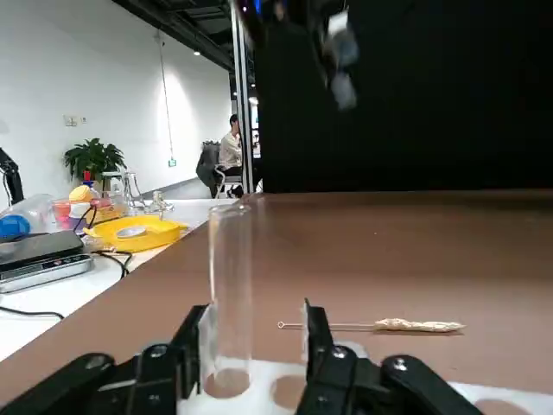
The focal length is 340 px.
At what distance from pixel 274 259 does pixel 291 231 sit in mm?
178

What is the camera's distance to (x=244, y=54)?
116.0 cm

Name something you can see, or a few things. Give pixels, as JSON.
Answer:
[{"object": "clear glass tube", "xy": [230, 294]}]

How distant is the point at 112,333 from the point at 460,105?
3.927ft

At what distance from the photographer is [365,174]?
4.024 ft

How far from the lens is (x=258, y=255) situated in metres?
0.61

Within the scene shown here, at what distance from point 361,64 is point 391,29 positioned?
0.14m

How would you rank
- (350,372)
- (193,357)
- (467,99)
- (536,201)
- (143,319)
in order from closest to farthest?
(350,372) < (193,357) < (143,319) < (536,201) < (467,99)

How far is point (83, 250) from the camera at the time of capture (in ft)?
2.02

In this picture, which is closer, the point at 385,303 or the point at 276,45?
the point at 385,303

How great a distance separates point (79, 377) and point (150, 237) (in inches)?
25.24

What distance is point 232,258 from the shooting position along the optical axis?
0.16 meters

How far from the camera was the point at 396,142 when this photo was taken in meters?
1.18

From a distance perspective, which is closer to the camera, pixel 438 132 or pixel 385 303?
pixel 385 303

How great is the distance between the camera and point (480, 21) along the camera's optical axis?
1.06 m

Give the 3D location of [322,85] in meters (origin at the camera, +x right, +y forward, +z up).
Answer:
(0.158, 1.186, 0.450)

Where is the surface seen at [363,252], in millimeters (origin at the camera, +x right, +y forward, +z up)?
(154, 605, -72)

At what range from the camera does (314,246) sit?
64.7cm
